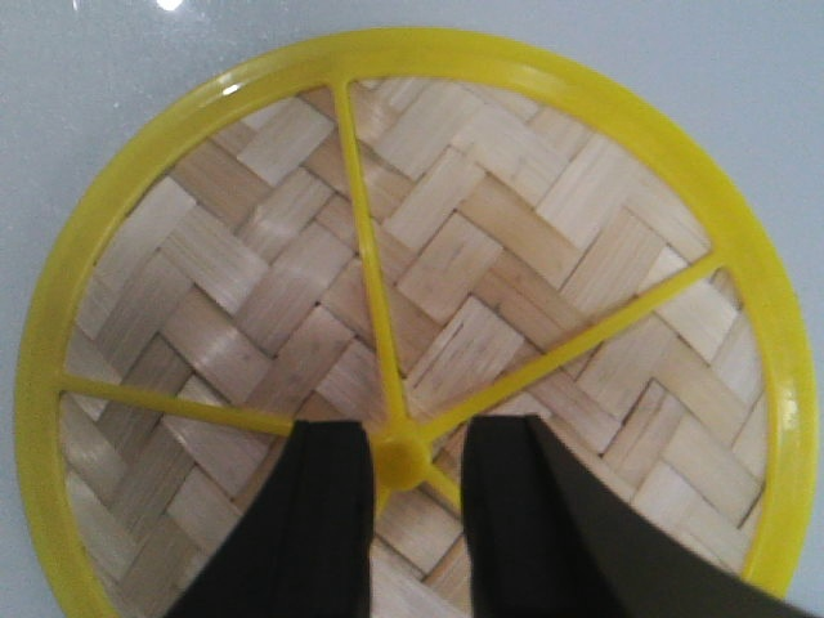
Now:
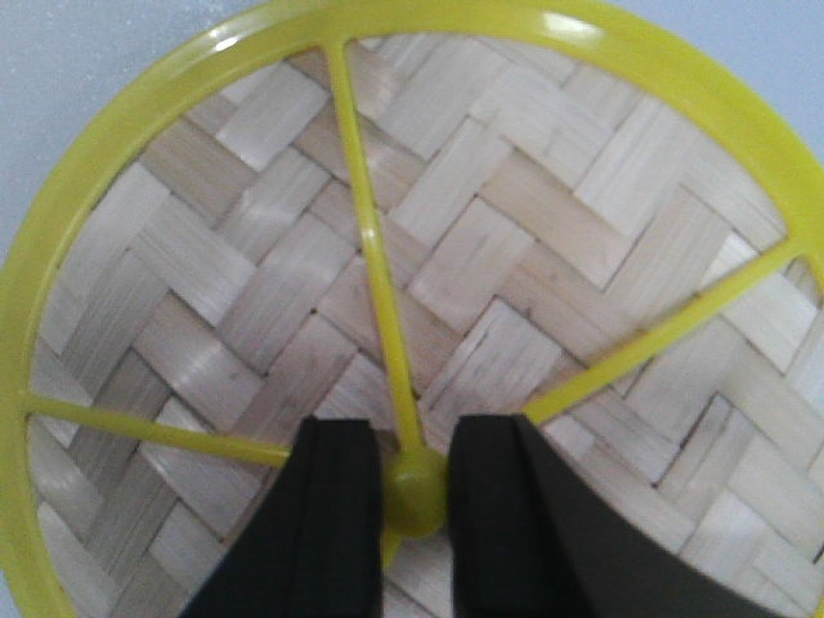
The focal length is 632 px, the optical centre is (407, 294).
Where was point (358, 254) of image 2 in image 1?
[356, 256]
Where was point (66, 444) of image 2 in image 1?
[95, 418]
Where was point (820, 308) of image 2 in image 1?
[740, 311]
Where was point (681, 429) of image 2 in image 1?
[623, 408]
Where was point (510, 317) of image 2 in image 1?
[482, 311]
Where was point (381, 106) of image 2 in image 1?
[378, 135]
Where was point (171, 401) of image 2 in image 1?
[192, 379]
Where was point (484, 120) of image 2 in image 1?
[463, 149]
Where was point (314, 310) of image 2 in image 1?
[318, 302]
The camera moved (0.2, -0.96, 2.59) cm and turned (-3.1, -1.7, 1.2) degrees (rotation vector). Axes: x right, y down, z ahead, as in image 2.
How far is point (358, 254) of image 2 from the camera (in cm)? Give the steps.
Same point in image 1: (356, 256)
Lens distortion: small
Without the rotation = (356, 256) rotated by (3.1, 1.7, -1.2) degrees = (373, 223)
Parallax in y = 223 - 254 = -31 px
Pixels from centre = 223 - 294 = -71 px
Depth = (focal length × move down - pixels from centre × move ahead) / parallax = (632 × (-0.96) - (-71) × 2.59) / (-31) = (-606.72 - (-183.89)) / (-31) = -422.83 / (-31) = 13.6 cm
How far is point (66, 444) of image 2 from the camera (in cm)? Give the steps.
Same point in image 1: (95, 418)
Lens distortion: small
Without the rotation = (95, 418) rotated by (3.1, 1.7, -1.2) degrees = (123, 388)
Parallax in x = 123 - 66 = 57 px
Pixels from centre = 123 - 407 = -284 px
Depth = (focal length × move right - pixels from centre × move ahead) / parallax = (632 × 0.2 - (-284) × 2.59) / 57 = (126.4 - (-735.56)) / 57 = 861.96 / 57 = 15.1 cm
